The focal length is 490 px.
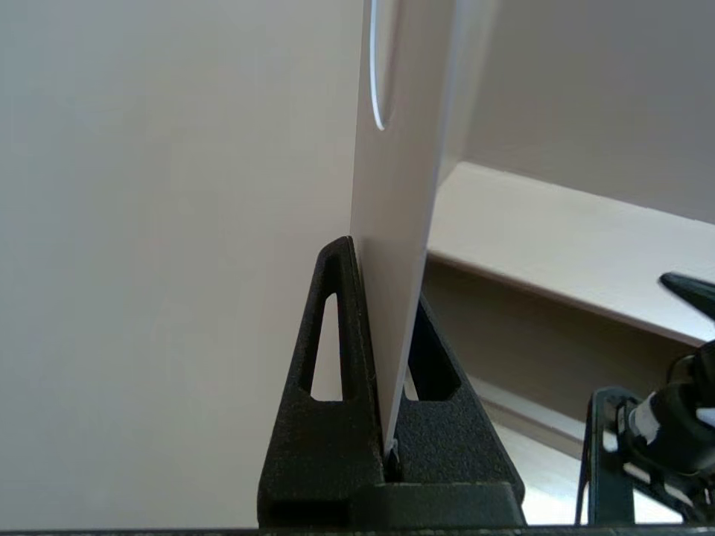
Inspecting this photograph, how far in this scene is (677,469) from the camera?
1.872 feet

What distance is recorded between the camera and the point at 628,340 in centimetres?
118.1

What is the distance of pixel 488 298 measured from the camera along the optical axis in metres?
1.268

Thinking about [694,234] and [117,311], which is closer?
[117,311]

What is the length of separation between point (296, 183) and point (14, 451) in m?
0.416

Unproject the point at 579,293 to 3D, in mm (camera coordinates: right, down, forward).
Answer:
(388, 46, 889)

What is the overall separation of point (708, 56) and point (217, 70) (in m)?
0.964

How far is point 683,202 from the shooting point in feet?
3.607

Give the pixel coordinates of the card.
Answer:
(395, 224)

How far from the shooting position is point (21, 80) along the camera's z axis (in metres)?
0.268

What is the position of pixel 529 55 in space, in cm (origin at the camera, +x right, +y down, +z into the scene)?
(35.6, -44.6, 105.2)

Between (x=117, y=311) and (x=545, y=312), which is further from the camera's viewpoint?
(x=545, y=312)

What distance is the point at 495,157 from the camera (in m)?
1.187

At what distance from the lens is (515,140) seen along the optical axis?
115.2 centimetres

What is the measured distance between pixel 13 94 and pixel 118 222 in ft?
0.404

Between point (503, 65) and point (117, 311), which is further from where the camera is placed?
point (503, 65)

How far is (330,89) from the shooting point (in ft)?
2.025

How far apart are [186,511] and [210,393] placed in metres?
0.180
